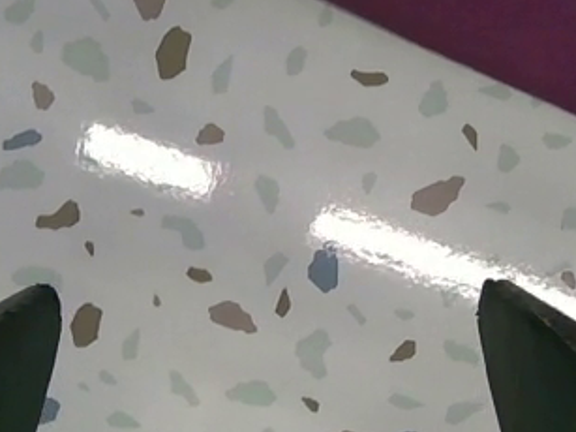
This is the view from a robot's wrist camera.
**Question:** what depth is the spot at (359, 185) at
Give it in centimeters.
**Answer:** 28.6

**Question:** In terms of depth, which comes first from the camera: the spot at (575, 308) or the spot at (539, 380)?
**Answer:** spot at (539, 380)

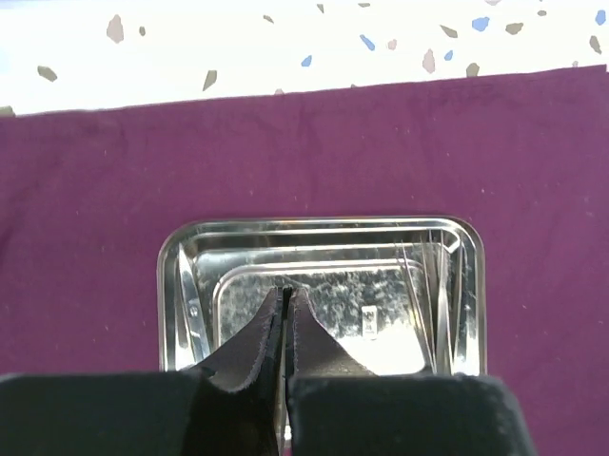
**Question:** what depth is the spot at (70, 276) at
Give it in centimeters.
**Answer:** 25.0

**Question:** In terms of depth, which comes first from the camera: the spot at (79, 345) or the spot at (376, 65)?
**Answer:** spot at (79, 345)

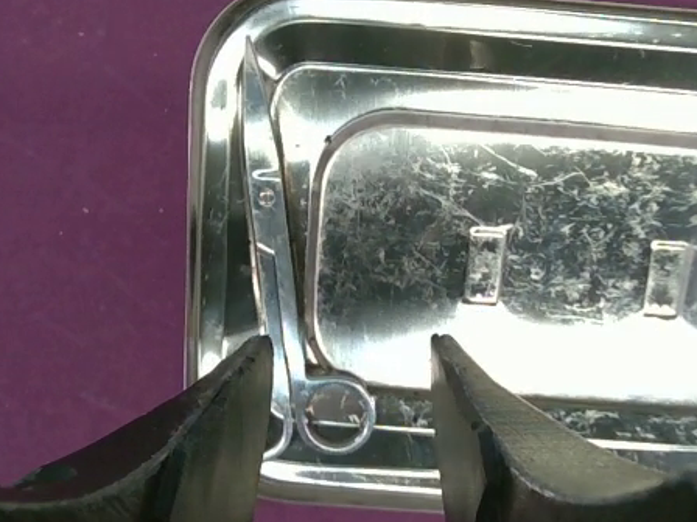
**Question:** what depth is the spot at (84, 347) at
Give it in centimeters.
**Answer:** 20.9

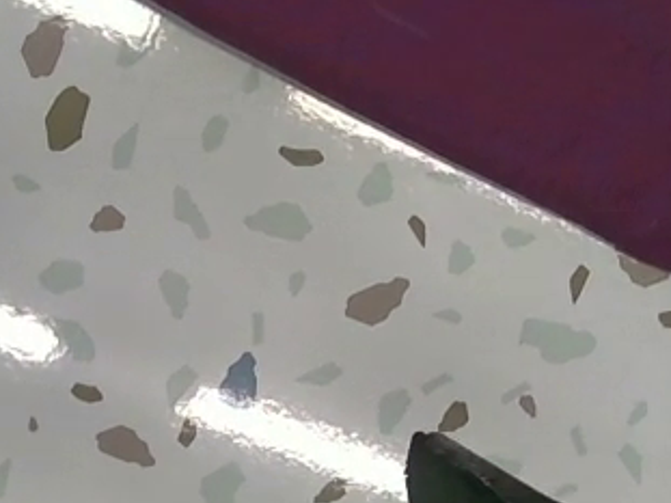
**Question:** what depth is the spot at (322, 1) at
Give it in centimeters.
**Answer:** 26.4

